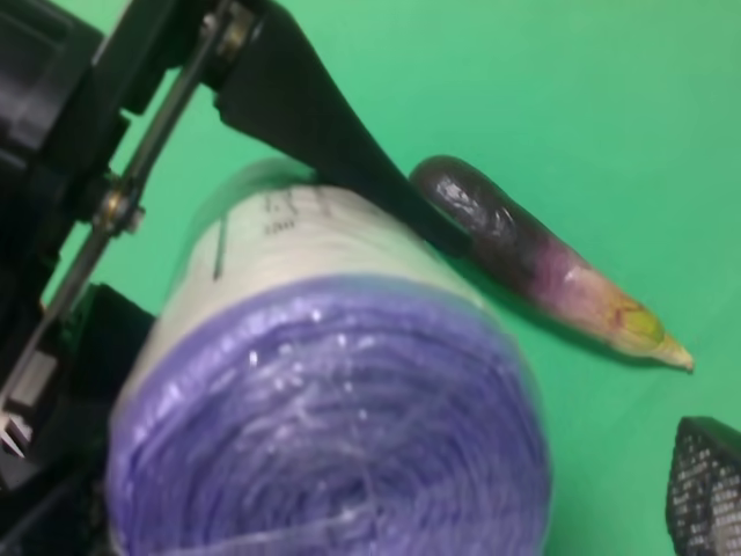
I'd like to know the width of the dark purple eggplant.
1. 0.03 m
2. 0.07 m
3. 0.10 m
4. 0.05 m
1. 0.03 m
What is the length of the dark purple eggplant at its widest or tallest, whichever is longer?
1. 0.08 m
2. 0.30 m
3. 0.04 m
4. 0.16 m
4. 0.16 m
